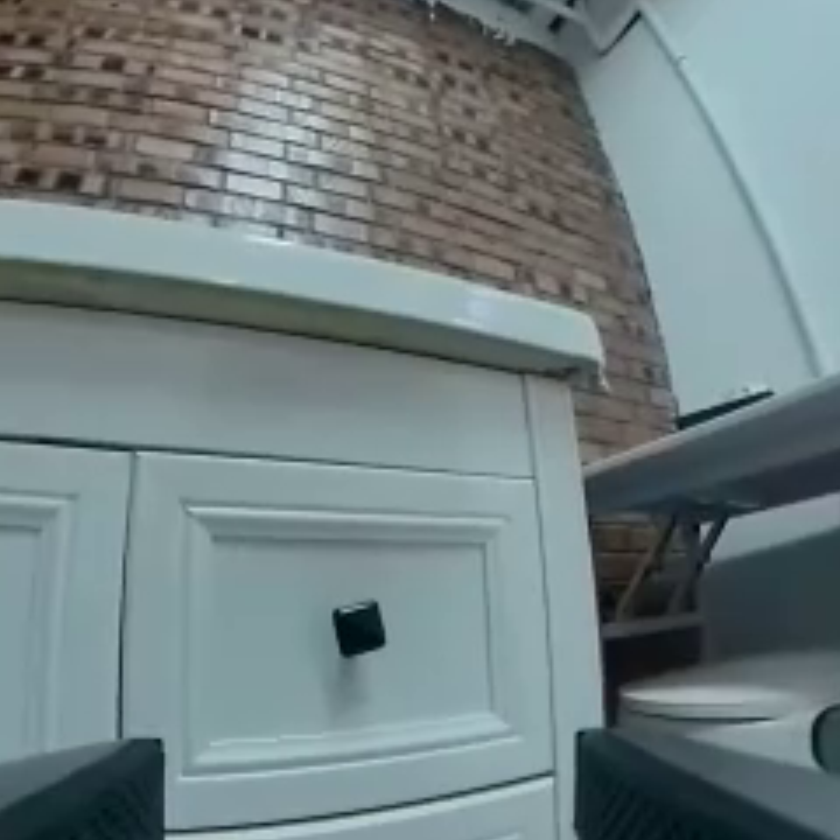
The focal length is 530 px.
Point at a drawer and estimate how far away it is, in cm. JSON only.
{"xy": [274, 729], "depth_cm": 28.7}
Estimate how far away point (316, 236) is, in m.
0.961
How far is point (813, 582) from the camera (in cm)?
79.2
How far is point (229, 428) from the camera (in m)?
0.327
